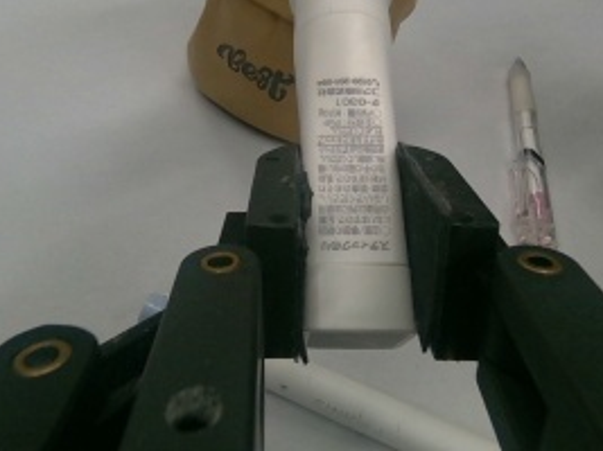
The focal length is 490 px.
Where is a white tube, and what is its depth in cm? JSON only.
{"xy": [360, 316], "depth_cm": 8.2}
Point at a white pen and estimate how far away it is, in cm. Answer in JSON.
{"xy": [531, 224], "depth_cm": 21.4}
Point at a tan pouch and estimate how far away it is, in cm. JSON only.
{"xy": [240, 43], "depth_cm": 18.4}
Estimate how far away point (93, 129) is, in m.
0.196
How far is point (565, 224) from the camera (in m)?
0.223
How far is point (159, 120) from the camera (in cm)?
20.7
